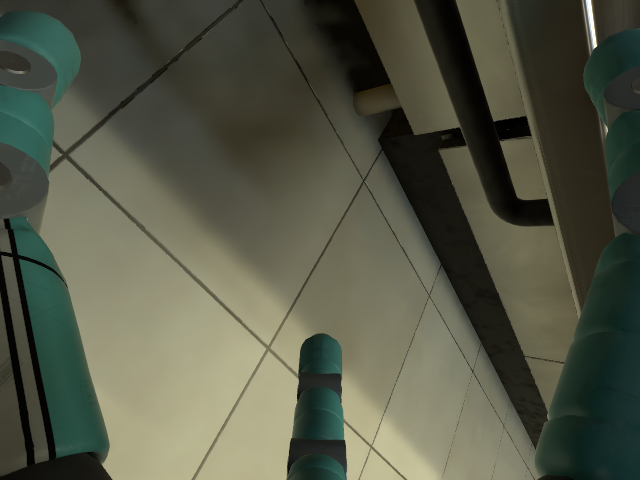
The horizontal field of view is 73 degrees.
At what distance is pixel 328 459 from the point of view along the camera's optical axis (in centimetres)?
12.7

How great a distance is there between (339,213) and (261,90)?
0.741ft

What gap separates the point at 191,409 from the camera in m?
0.487

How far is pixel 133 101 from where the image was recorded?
1.428ft

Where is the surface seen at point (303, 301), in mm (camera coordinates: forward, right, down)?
(627, -24, 89)

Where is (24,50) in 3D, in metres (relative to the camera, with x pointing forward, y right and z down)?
(0.091, -0.062, -0.040)

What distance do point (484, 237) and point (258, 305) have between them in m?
0.424

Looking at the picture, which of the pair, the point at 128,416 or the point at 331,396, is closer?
the point at 331,396

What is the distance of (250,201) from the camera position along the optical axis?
0.551 meters

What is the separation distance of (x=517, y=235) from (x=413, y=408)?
409 millimetres

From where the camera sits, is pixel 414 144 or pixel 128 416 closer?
pixel 128 416

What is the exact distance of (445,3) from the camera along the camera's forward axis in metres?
0.181

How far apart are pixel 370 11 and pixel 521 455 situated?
1.476m

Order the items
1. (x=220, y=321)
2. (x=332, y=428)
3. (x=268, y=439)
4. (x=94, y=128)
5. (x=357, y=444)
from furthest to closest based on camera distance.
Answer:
(x=357, y=444)
(x=268, y=439)
(x=220, y=321)
(x=94, y=128)
(x=332, y=428)

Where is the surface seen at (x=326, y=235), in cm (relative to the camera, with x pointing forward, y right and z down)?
(66.6, 1.0, -0.7)

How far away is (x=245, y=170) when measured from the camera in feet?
1.787

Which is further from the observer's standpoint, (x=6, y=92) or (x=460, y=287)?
(x=460, y=287)

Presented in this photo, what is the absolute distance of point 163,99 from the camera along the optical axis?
18.11 inches

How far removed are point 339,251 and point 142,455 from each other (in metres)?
0.385

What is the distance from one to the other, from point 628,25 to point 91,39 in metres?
0.425

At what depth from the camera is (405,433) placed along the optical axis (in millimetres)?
853

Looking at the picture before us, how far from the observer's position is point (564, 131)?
159 mm

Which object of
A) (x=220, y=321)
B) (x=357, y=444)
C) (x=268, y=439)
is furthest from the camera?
(x=357, y=444)
